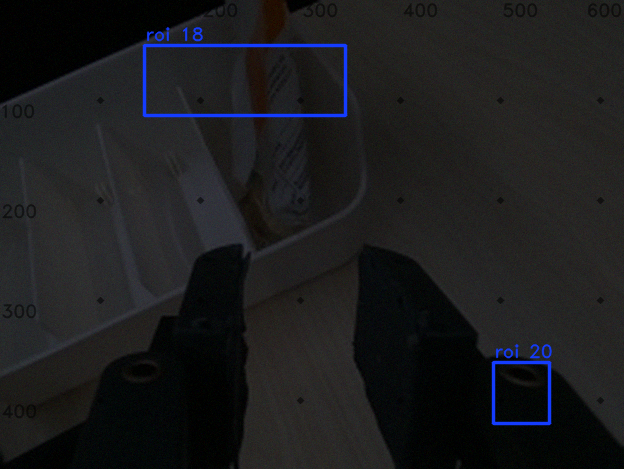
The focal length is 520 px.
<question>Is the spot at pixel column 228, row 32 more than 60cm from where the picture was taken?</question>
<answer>no</answer>
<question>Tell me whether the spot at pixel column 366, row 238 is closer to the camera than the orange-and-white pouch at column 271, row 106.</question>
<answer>no</answer>
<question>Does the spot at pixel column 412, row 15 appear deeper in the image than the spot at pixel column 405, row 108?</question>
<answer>yes</answer>
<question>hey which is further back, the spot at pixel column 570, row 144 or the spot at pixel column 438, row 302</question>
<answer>spot at pixel column 570, row 144</answer>
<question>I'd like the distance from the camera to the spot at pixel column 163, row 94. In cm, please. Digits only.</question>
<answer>31.0</answer>
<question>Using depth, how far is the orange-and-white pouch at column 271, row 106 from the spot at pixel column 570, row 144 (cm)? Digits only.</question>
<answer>17.8</answer>
